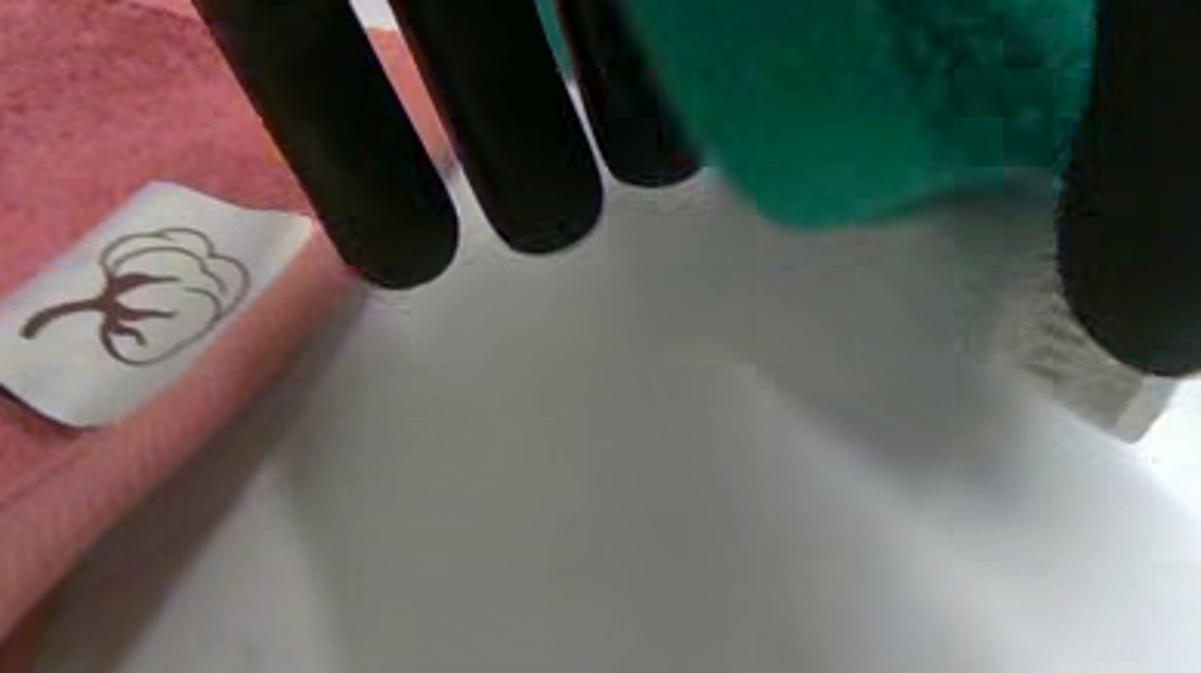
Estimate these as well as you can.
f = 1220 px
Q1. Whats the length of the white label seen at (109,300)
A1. 49 mm end to end.

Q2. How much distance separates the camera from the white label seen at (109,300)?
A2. 185 mm or so.

